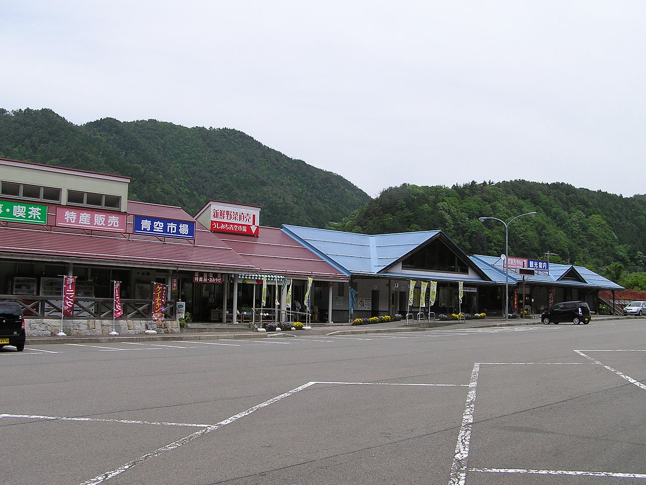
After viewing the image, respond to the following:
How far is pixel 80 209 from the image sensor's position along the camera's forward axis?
88.3ft

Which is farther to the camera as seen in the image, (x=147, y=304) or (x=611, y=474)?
(x=147, y=304)

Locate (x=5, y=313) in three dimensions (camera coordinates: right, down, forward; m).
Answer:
(-8.98, 2.00, 17.32)

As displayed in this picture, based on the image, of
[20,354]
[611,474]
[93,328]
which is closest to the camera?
[611,474]

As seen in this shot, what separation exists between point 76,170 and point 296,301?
45.0 feet

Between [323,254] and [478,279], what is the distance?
13674 mm

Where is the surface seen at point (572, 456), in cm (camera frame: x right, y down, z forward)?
(266, 228, 651)

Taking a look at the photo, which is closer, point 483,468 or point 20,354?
point 483,468

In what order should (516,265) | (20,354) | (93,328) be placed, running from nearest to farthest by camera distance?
(20,354), (93,328), (516,265)

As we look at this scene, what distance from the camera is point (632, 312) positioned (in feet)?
187

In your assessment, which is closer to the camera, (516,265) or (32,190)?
(32,190)

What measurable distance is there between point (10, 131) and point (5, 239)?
46.8 metres

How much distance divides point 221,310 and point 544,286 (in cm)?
3460

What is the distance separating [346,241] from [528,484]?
3651cm

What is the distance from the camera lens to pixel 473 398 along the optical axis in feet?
33.2

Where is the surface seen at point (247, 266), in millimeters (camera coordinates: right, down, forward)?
(-3688, 1145, 29720)

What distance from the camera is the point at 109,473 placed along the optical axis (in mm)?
5692

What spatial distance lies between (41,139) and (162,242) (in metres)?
42.5

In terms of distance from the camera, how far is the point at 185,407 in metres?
8.99

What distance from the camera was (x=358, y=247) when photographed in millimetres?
41749

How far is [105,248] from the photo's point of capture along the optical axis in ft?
86.1

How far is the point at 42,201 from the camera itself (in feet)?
94.1

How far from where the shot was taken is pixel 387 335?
94.7 feet
